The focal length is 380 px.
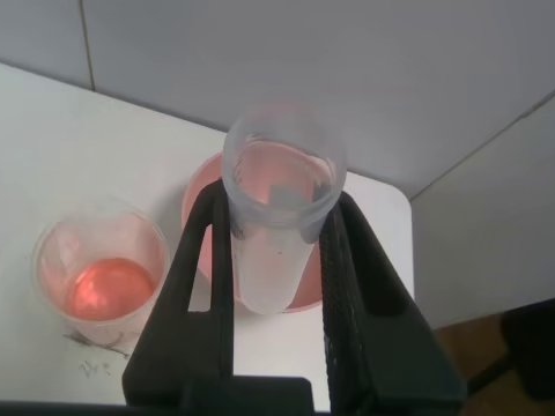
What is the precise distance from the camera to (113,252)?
318 millimetres

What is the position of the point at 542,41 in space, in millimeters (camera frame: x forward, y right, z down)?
(295, 195, -123)

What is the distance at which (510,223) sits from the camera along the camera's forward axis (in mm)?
506

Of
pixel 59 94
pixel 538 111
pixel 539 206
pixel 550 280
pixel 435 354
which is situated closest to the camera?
pixel 435 354

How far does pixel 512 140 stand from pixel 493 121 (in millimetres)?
33

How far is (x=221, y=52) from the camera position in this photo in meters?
0.34

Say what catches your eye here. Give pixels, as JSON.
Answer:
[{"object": "empty tube", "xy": [278, 208]}, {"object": "bowl", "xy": [198, 190]}, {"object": "beaker", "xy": [101, 277]}]

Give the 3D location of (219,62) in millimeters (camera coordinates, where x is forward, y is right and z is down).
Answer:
(346, -55, -135)

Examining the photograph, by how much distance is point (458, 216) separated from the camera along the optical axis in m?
0.51

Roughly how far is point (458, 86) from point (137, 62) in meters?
0.30

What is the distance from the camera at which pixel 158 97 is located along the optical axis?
1.294 feet

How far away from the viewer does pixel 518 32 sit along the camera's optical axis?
0.29 metres

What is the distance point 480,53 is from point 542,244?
13.91 inches

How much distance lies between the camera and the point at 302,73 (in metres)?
0.35

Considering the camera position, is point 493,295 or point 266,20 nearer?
point 266,20

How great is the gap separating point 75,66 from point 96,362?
0.29m

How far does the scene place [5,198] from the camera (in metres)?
0.31

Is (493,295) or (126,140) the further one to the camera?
(493,295)
